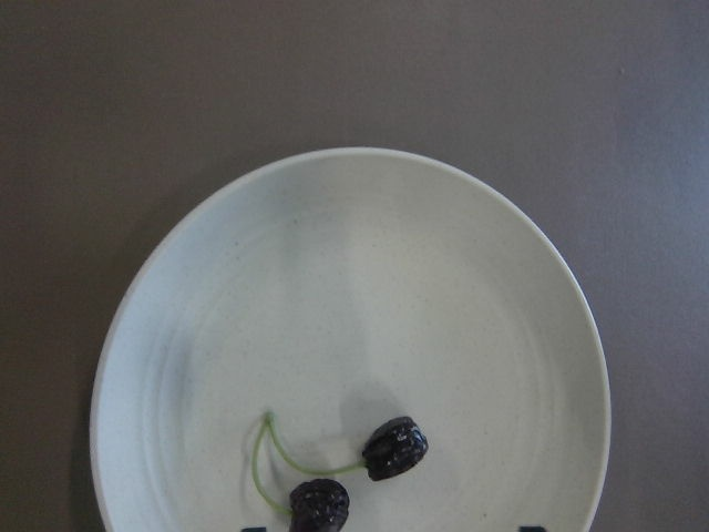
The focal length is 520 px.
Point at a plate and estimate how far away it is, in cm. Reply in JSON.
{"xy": [350, 288], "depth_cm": 22.3}
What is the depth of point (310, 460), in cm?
21.2
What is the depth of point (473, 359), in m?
0.229
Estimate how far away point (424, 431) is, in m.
0.223
